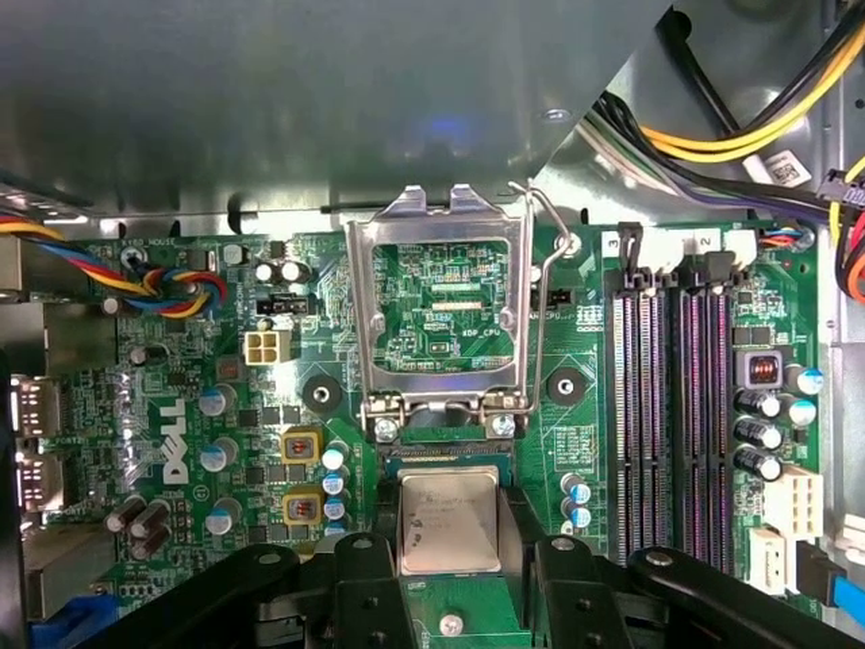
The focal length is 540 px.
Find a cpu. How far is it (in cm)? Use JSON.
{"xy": [449, 517], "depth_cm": 15.9}
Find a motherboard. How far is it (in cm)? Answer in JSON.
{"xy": [177, 407], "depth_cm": 16.5}
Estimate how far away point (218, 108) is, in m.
0.089
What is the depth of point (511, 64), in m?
0.076
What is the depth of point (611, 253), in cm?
16.3
